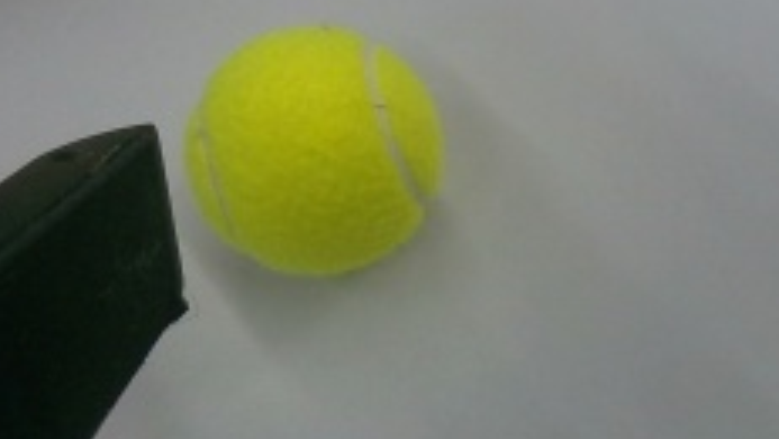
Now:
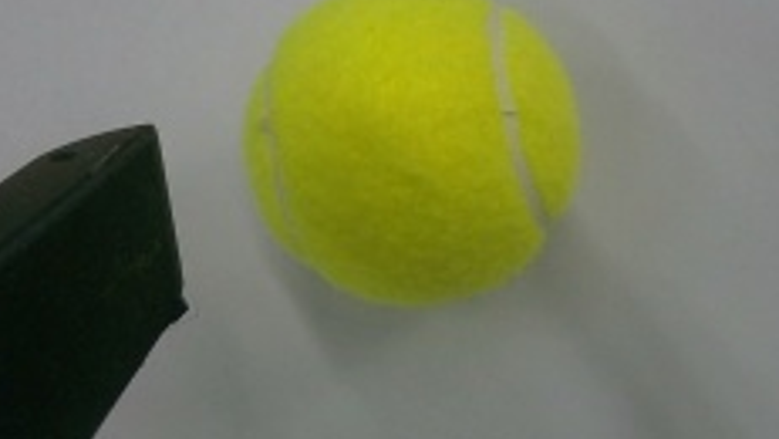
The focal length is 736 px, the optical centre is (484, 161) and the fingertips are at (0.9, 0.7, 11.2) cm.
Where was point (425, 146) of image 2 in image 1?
[318, 127]
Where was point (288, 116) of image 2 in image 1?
[217, 120]
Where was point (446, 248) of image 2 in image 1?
[340, 205]
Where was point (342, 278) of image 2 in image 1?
[264, 248]
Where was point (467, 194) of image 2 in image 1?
[351, 161]
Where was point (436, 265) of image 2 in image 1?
[334, 220]
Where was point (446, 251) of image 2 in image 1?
[340, 208]
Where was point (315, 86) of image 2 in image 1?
[236, 95]
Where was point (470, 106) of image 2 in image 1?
[349, 99]
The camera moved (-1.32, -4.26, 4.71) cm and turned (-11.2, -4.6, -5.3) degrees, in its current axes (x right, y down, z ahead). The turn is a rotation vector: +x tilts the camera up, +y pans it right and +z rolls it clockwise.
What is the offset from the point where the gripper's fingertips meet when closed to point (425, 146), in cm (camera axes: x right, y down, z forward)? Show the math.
Match in image 1: (318, 127)
Lens distortion: small
Corrected for the turn = (318, 127) rotated by (11.2, 4.6, 5.3) degrees = (386, -32)
Parallax in y = -32 - 146 = -178 px
Pixels from centre = -32 - 161 = -193 px
Depth = (focal length * move down - pixels from centre * move ahead) / parallax = (736 * (-4.26) - (-193) * 4.71) / (-178) = (-3135.36 - (-909.03)) / (-178) = -2226.33 / (-178) = 12.5 cm
Right of the camera = (x - centre x) * depth / focal length = (425 - 484) * 12.5 / 736 = -1.0 cm
Down from the camera = (y - centre y) * depth / focal length = (146 - 161) * 12.5 / 736 = -0.3 cm
From the fingertips = (right, down, depth) - fingertips = (-1.0, -0.3, 12.5) - (0.9, 0.7, 11.2) = (-1.9, -1.0, 1.3) cm
Would the fingertips close on that exact spot? maybe
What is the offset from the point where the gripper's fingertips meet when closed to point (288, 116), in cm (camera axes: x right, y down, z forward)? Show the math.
Match in image 1: (217, 120)
Lens distortion: small
Corrected for the turn = (217, 120) rotated by (11.2, 4.6, 5.3) degrees = (286, -47)
Parallax in y = -47 - 116 = -163 px
Pixels from centre = -47 - 161 = -208 px
Depth = (focal length * move down - pixels from centre * move ahead) / parallax = (736 * (-4.26) - (-208) * 4.71) / (-163) = (-3135.36 - (-979.68)) / (-163) = -2155.68 / (-163) = 13.2 cm
Right of the camera = (x - centre x) * depth / focal length = (288 - 484) * 13.2 / 736 = -3.5 cm
Down from the camera = (y - centre y) * depth / focal length = (116 - 161) * 13.2 / 736 = -0.8 cm
From the fingertips = (right, down, depth) - fingertips = (-3.5, -0.8, 13.2) - (0.9, 0.7, 11.2) = (-4.4, -1.5, 2.0) cm
Would the fingertips close on that exact spot? no
